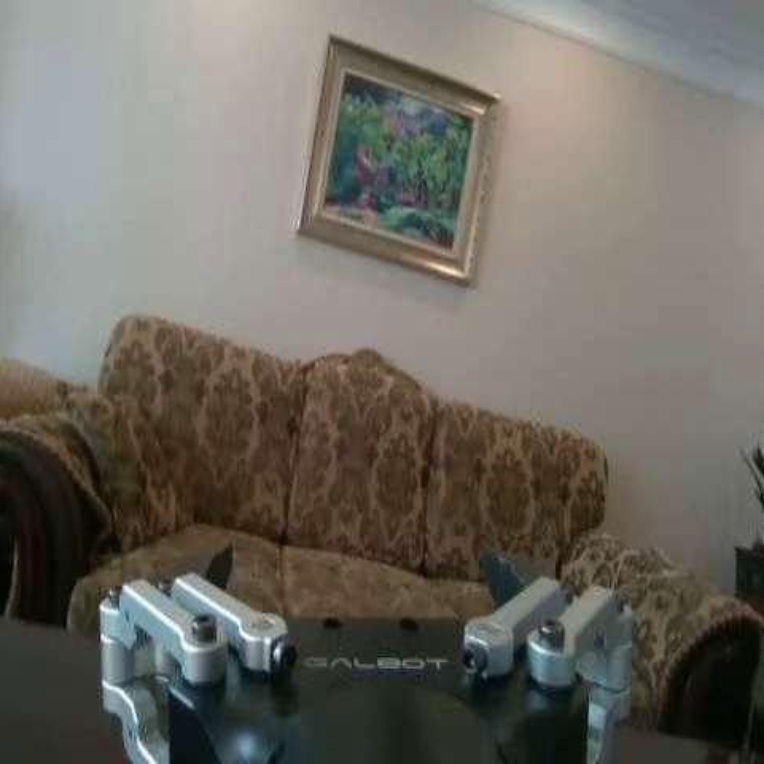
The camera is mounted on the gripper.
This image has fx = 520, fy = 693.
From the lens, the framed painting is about 2.3 m away.
